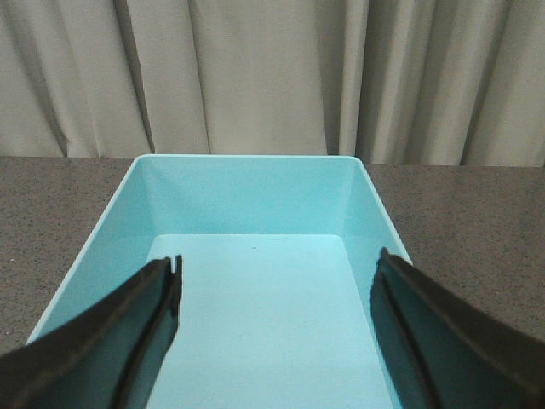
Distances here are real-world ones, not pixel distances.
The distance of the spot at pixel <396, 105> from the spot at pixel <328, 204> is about 9.9 in.
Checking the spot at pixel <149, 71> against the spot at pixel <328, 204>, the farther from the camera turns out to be the spot at pixel <149, 71>.
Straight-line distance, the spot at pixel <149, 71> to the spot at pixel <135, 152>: 5.3 in.
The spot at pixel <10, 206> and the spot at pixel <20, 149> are 6.3 in apart.
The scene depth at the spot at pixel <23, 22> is 22.6 in.
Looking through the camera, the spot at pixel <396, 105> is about 25.1 in away.
